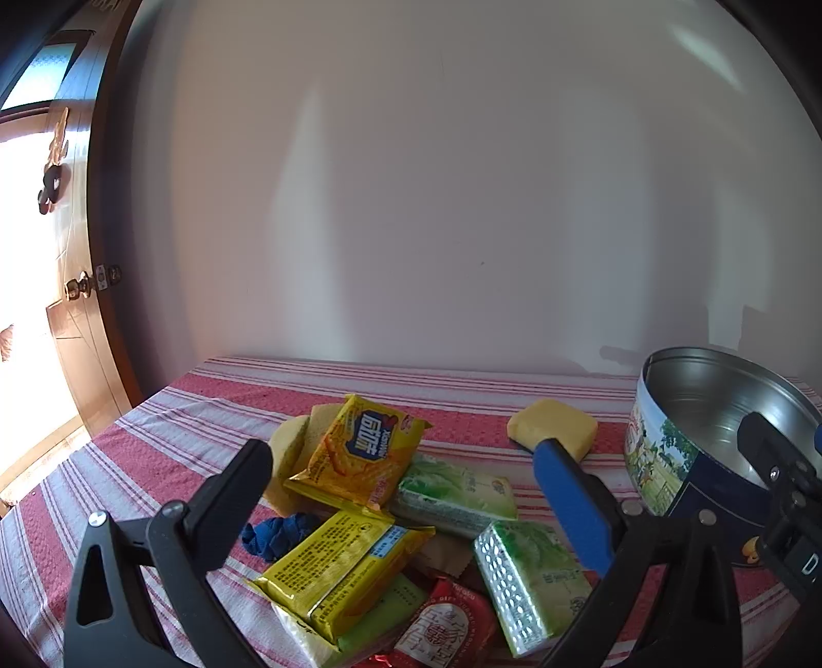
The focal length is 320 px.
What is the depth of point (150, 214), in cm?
44.6
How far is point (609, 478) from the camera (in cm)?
15.9
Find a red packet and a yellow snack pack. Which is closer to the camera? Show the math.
Red packet: pixel (449, 613), depth ~ 9.6 cm
Yellow snack pack: pixel (369, 444), depth ~ 16.7 cm
Depths: 9.6 < 16.7
Answer: red packet
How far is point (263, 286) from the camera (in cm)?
41.3
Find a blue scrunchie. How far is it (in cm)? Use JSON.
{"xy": [275, 536], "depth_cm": 14.1}
